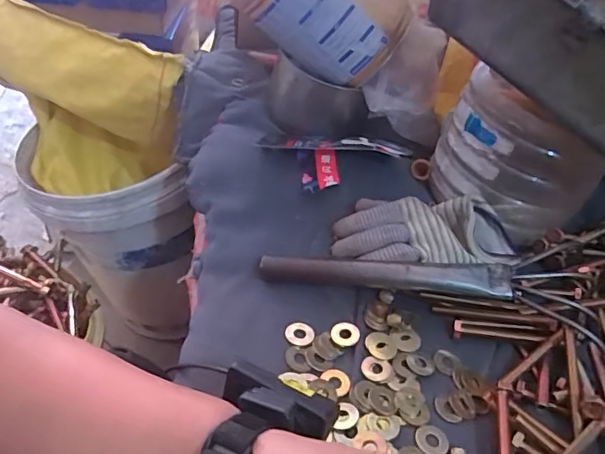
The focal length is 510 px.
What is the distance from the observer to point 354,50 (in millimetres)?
537

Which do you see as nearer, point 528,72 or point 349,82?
point 528,72

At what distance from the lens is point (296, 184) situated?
0.53 meters

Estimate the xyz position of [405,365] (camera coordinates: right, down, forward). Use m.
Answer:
(0.086, 0.116, 0.424)

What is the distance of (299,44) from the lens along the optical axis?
0.54 metres

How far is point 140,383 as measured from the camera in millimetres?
313

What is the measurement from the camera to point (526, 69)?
419 millimetres

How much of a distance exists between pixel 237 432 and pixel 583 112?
1.189ft

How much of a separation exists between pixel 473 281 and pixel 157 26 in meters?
0.79

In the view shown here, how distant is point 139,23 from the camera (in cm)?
95.1

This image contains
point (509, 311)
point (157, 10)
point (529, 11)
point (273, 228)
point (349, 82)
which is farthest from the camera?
point (157, 10)

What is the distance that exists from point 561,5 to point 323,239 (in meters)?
0.28

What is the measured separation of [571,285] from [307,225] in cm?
26.3

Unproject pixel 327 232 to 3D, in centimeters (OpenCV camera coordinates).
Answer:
(2.4, 0.5, 50.3)

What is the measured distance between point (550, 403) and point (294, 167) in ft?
1.05

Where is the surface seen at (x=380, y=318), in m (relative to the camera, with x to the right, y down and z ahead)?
(0.070, 0.082, 0.453)

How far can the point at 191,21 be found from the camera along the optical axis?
57.39 inches

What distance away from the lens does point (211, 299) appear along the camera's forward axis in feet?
1.50

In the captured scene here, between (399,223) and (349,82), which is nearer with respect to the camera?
(399,223)

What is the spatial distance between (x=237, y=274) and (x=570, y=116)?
32.2cm

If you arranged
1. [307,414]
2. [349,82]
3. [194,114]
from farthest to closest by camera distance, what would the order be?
[194,114] > [349,82] > [307,414]

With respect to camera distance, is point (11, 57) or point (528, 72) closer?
point (528, 72)

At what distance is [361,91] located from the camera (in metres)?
0.57
